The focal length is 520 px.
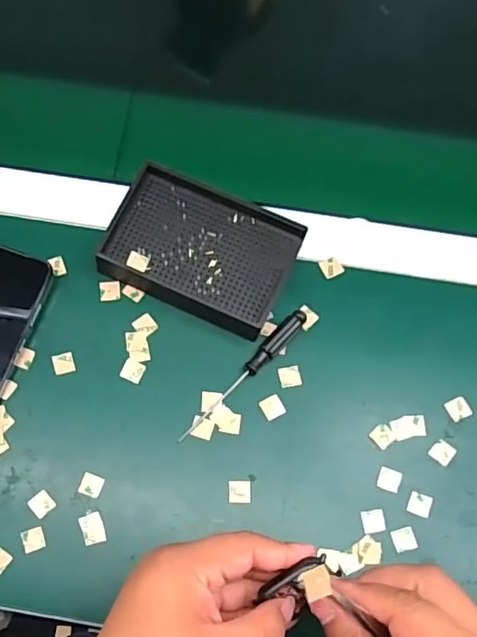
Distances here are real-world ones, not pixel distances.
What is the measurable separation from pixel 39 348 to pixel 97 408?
6.6 centimetres

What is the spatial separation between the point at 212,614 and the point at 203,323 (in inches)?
8.91

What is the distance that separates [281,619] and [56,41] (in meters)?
0.97

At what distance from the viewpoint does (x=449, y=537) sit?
1.201 ft

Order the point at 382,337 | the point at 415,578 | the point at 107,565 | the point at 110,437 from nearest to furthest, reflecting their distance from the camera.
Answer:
the point at 415,578 → the point at 107,565 → the point at 110,437 → the point at 382,337

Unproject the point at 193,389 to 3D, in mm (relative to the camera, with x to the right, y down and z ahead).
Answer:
(-35, 57, 386)

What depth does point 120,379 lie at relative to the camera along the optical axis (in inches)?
15.04

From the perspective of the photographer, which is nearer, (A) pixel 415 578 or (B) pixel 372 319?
(A) pixel 415 578

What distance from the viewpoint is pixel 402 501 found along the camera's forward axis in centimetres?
37.2

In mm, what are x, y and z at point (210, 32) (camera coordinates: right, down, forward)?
(-70, -500, 1149)

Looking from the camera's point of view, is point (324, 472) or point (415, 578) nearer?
point (415, 578)

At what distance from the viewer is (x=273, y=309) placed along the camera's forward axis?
421 mm

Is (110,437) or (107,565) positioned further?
(110,437)

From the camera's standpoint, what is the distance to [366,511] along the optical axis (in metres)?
0.36

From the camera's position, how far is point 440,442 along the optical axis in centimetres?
39.5

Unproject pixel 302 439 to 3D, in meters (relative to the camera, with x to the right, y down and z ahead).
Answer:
(0.046, 0.093, 0.383)

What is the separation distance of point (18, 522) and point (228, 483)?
0.504 feet

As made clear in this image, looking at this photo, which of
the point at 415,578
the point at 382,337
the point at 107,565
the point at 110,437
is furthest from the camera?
the point at 382,337

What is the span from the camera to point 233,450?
1.218ft

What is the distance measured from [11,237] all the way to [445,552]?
40.1 cm

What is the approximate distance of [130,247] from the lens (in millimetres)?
413

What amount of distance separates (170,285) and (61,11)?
722 millimetres

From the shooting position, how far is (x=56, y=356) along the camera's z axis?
38.2 cm
